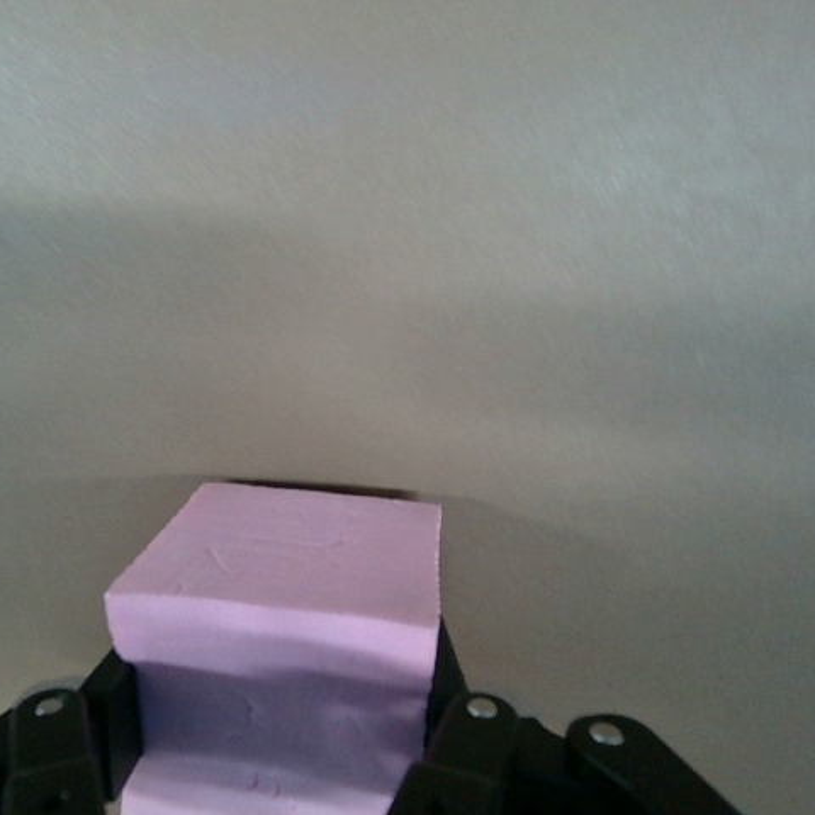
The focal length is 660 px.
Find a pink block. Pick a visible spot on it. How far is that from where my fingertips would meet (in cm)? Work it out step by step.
Where the fingertips would meet: at (290, 663), depth ≈ 16.4 cm
Pink block: at (275, 618), depth ≈ 11.6 cm
Forward = object depth - fingertip depth = 11.6 - 16.4 = -4.8 cm
Right of the fingertips ≈ 0.1 cm
Down from the fingertips ≈ -2.6 cm
Total distance = √(forward² + right² + down²) = √((-4.8)² + 0.1² + (-2.6)²) = 5.5 cm
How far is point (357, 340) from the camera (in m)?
0.170
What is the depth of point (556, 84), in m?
0.151
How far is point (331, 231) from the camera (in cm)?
16.3
